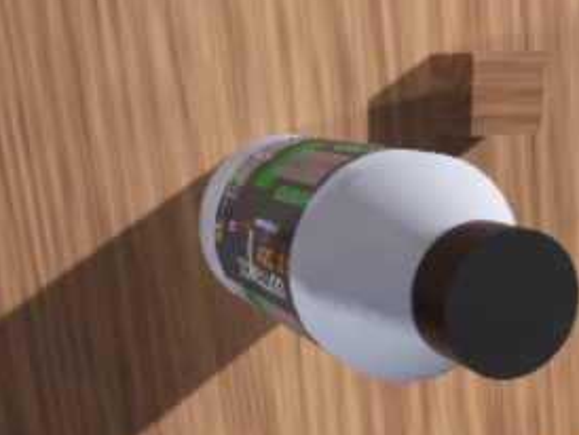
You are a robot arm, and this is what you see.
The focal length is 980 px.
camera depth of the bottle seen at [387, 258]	8.1 in
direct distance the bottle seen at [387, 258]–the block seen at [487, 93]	4.2 in
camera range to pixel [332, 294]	8.4 in
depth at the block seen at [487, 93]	11.7 in
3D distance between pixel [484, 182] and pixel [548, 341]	1.7 in
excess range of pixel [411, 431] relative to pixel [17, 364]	2.1 in
